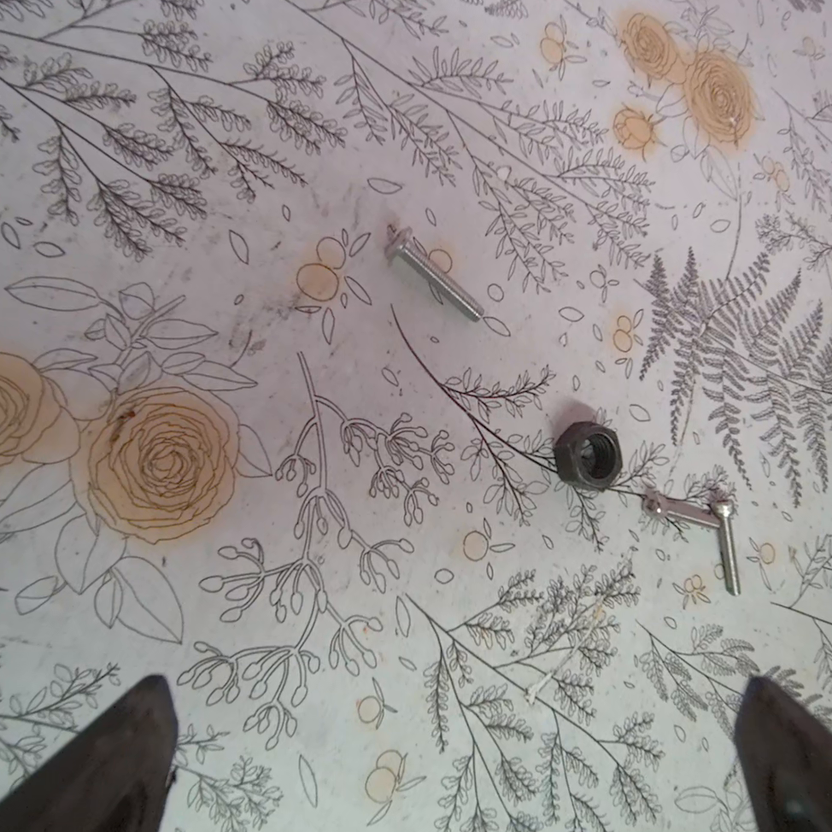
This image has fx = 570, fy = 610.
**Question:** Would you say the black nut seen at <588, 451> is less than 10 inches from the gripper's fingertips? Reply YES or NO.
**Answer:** YES

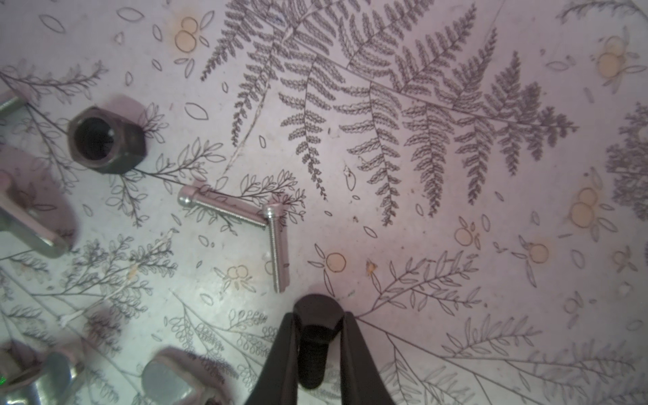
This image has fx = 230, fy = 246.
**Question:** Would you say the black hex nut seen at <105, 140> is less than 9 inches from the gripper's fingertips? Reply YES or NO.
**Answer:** YES

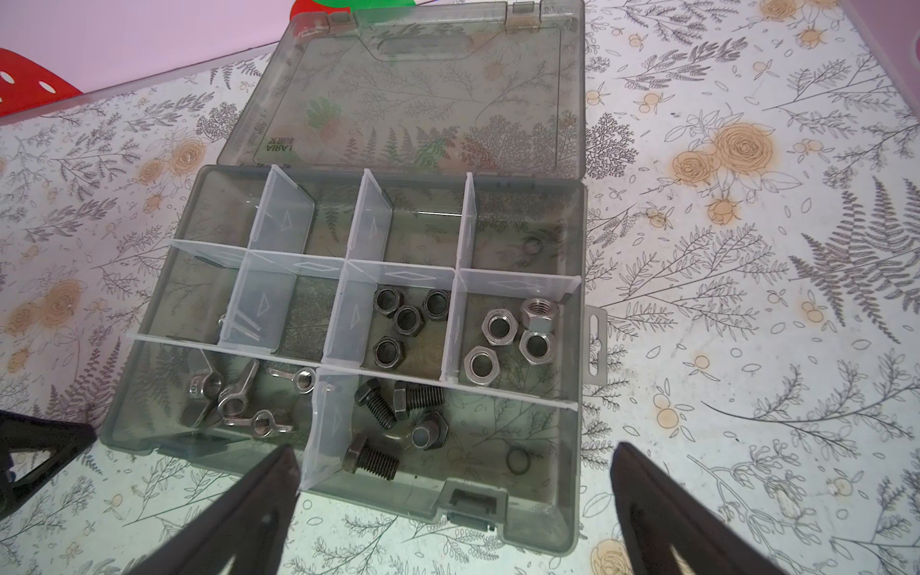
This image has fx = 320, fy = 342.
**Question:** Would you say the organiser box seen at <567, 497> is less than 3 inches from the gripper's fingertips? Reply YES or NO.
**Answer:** NO

